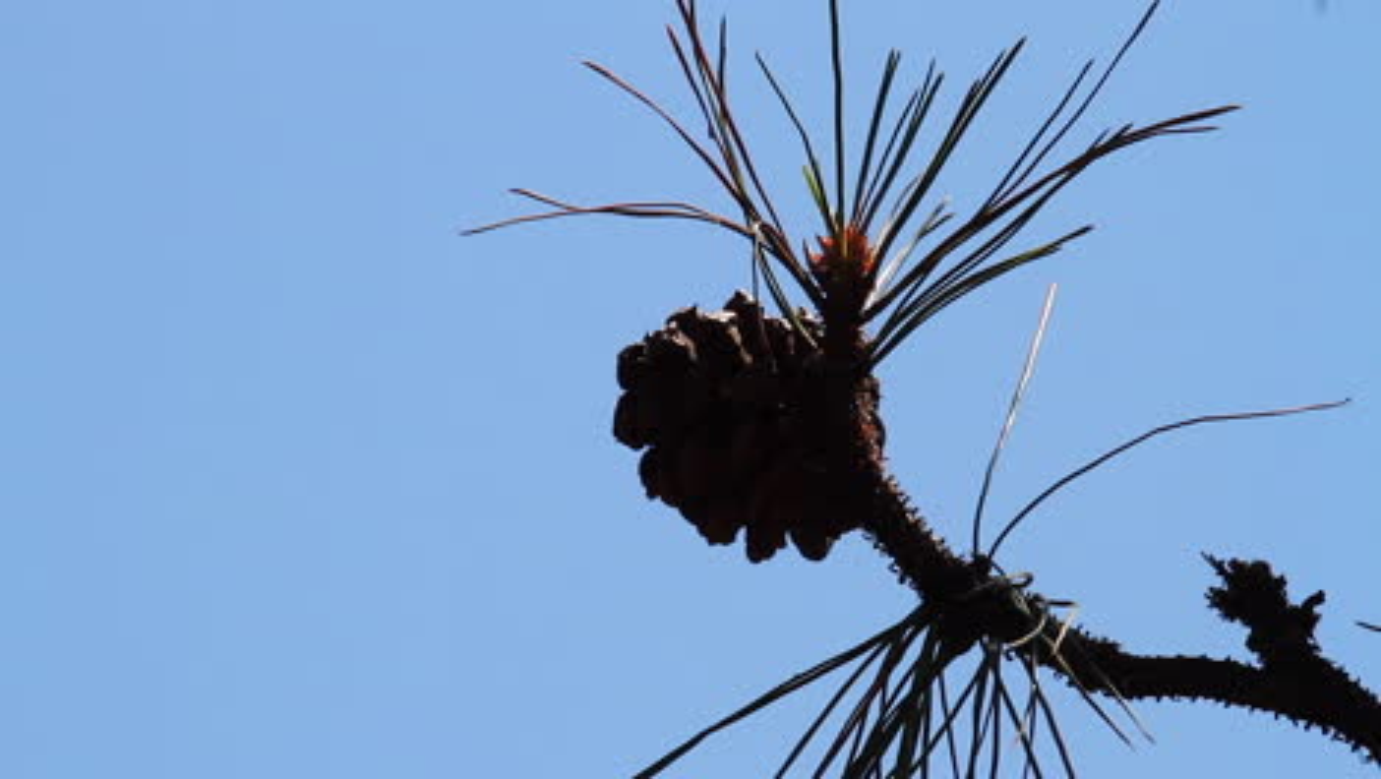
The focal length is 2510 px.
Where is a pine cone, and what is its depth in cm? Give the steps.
Location: (736, 426)
Edges: (668, 320), (818, 559)
Size in the image = sqrt((818 - 668)^2 + (559 - 320)^2) = 282 px
True size: about 6.8 cm
Distance = focal length * true size / size in the image = 2510 * 6.8 / 282 = 60.5 cm
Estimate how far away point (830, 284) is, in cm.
59.8
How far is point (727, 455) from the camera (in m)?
0.600
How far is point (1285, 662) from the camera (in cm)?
55.2
